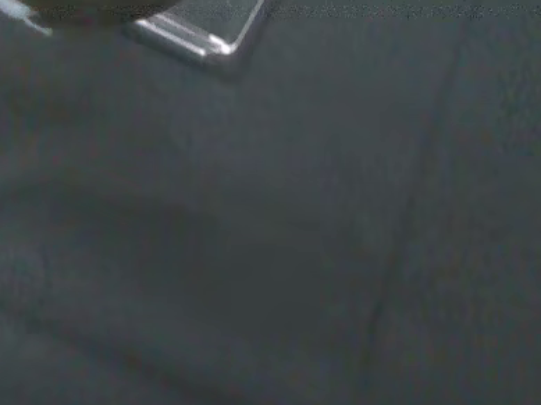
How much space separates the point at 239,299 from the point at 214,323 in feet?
0.045

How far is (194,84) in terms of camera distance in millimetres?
356

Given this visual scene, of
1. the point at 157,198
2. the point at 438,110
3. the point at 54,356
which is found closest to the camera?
the point at 54,356

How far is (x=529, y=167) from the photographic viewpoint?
38.1 cm

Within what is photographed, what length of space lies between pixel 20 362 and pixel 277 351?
0.302 feet

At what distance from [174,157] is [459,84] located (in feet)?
0.460

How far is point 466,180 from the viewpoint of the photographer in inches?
14.54

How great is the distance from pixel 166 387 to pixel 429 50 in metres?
0.201

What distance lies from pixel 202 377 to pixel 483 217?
14.1 cm

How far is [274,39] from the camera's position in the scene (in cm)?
37.7

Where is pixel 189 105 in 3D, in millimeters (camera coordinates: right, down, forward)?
(-33, -40, 351)

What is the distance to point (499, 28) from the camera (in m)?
0.413

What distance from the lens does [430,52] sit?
1.301 feet

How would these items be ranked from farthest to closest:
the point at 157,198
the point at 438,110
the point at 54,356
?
the point at 438,110
the point at 157,198
the point at 54,356

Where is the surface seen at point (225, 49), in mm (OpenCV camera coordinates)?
(-19, -66, 368)

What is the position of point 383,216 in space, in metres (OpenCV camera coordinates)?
(0.046, 0.006, 0.351)

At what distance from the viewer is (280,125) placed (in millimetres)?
358

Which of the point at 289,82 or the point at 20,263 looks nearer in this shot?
the point at 20,263

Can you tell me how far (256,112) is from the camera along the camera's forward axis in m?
0.358

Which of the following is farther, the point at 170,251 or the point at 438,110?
the point at 438,110

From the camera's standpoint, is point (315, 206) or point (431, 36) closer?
point (315, 206)

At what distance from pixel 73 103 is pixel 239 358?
12.1 centimetres

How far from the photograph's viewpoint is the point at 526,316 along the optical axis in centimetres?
34.7
